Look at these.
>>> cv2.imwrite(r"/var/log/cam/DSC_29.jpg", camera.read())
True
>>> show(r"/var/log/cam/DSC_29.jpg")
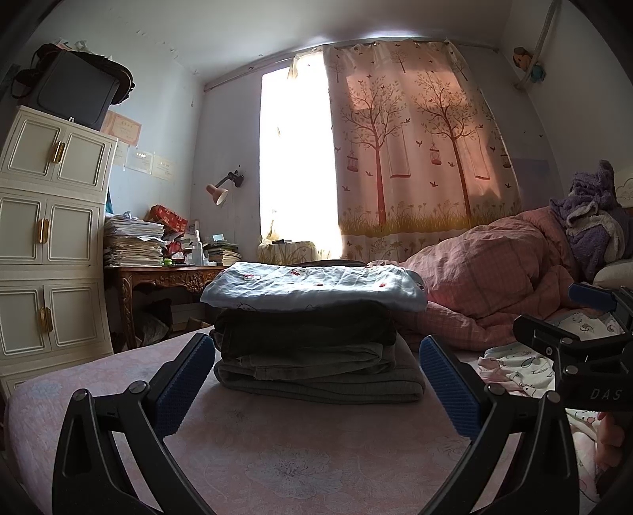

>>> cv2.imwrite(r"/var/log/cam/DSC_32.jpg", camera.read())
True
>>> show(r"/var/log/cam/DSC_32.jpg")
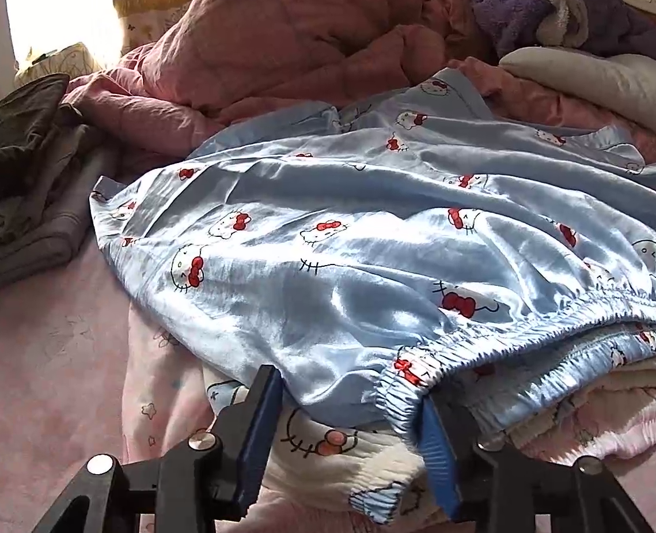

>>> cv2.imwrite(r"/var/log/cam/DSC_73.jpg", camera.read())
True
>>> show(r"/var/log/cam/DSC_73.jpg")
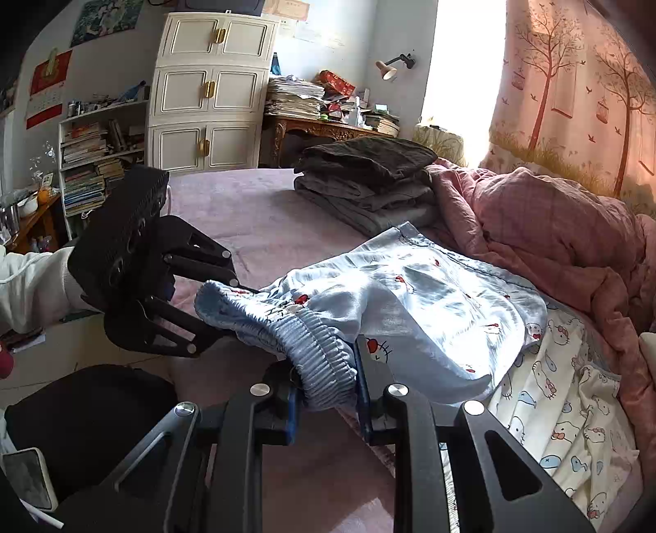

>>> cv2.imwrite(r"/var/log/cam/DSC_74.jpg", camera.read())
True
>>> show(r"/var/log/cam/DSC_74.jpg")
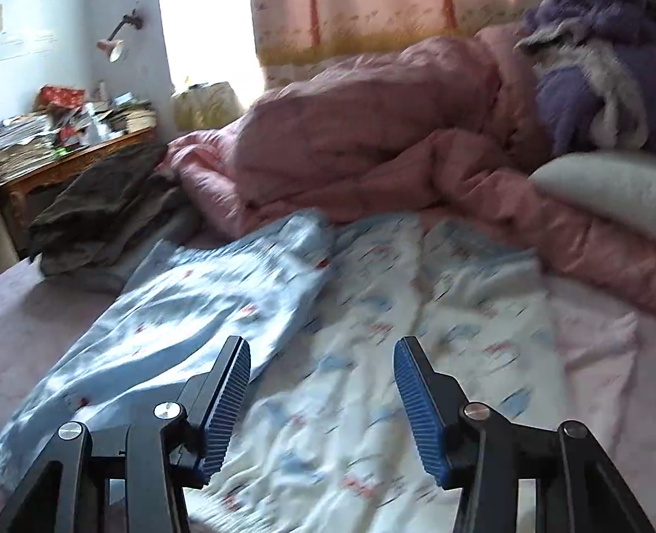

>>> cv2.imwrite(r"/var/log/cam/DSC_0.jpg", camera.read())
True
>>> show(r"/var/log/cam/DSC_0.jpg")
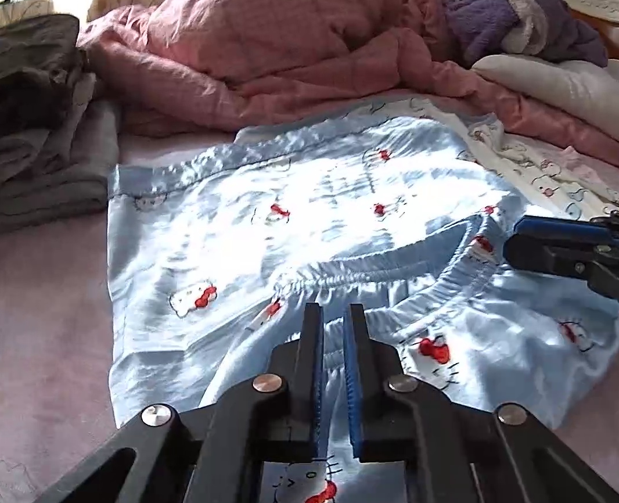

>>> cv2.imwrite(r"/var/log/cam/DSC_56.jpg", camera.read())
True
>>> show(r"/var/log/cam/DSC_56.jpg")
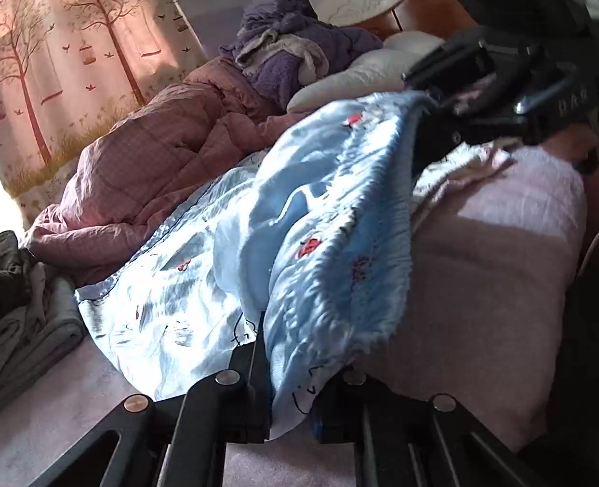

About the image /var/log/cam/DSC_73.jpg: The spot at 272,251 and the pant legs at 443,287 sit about 23.1 centimetres from each other.
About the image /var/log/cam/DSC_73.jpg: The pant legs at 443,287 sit 27.7 centimetres from the camera.
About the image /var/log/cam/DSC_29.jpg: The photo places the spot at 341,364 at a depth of 28.0 centimetres.
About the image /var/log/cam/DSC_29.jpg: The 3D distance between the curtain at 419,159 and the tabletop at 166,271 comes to 148.5 centimetres.
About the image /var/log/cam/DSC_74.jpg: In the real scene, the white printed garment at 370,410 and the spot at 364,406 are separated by 0.5 centimetres, point to point.
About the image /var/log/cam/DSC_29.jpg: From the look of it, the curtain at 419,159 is 123.4 centimetres from the camera.
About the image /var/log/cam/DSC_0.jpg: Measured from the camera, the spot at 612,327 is 13.1 centimetres away.
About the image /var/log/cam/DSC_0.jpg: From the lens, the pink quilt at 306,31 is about 39.4 centimetres away.
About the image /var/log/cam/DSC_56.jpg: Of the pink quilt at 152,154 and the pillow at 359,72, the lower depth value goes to the pink quilt.
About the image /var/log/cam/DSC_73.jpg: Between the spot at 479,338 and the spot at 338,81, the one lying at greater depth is the spot at 338,81.
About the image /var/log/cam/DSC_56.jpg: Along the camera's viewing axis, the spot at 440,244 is 17.9 centimetres out.
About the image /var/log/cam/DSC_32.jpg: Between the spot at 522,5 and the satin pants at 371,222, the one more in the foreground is the satin pants at 371,222.
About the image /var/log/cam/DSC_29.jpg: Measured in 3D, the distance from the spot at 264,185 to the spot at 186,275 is 83.1 centimetres.
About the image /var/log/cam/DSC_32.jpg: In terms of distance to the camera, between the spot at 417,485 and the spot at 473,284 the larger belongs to the spot at 473,284.
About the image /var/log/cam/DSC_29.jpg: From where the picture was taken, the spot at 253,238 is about 160.4 centimetres away.
